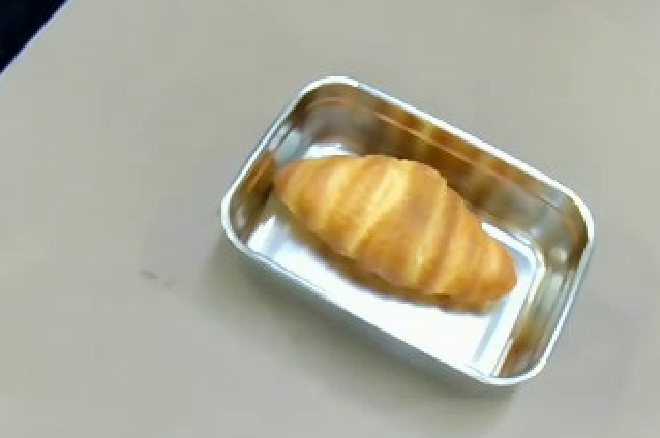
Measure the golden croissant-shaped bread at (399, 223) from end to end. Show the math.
Actual span: about 12.6 cm
Edge pixels: (320, 159), (494, 300)
Span in the image = sqrt((494 - 320)^2 + (300 - 159)^2) = 224 px
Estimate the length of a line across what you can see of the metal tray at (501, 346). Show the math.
Actual span: about 19.1 cm
Edge pixels: (256, 148), (567, 308)
Span in the image = sqrt((567 - 256)^2 + (308 - 148)^2) = 350 px
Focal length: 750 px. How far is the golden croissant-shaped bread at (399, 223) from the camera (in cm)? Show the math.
Depth = focal length * actual span / span in the image = 750 * 12.6 / 224 = 42.2 cm
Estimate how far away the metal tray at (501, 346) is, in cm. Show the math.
Depth = focal length * actual span / span in the image = 750 * 19.1 / 350 = 40.9 cm
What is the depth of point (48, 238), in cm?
42.8
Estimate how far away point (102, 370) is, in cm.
40.2
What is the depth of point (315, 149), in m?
0.447
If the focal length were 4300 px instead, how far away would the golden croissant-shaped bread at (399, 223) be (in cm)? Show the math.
Depth = focal length * actual span / span in the image = 4300 * 12.6 / 224 = 241.9 cm
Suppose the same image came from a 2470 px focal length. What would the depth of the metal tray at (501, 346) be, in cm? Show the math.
Depth = focal length * actual span / span in the image = 2470 * 19.1 / 350 = 134.8 cm
